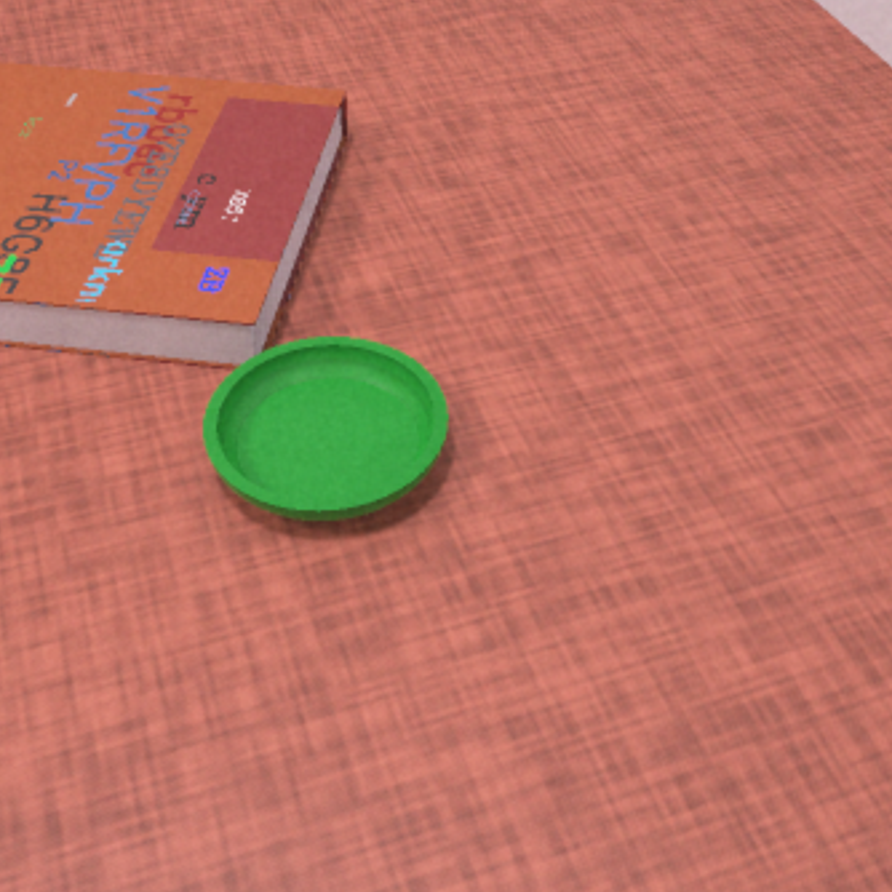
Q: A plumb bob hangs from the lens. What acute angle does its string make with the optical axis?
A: approx. 43 degrees
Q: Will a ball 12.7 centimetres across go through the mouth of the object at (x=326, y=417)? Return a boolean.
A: false
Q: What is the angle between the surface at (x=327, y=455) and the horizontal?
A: approx. 0 degrees
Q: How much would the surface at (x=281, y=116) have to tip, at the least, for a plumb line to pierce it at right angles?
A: approx. 0 degrees
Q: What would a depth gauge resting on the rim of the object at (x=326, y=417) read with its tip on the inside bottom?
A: approx. 0.9 centimetres
